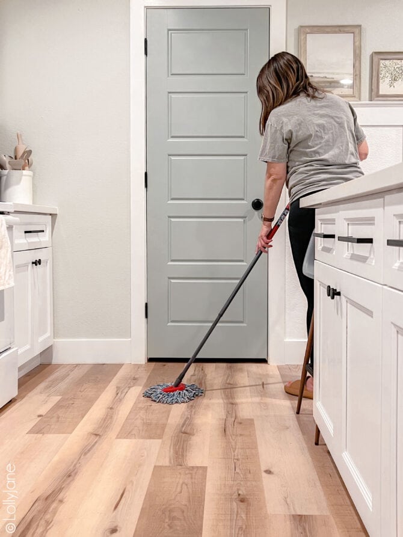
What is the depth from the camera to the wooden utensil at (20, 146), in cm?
322.3
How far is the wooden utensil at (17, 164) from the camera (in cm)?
318.0
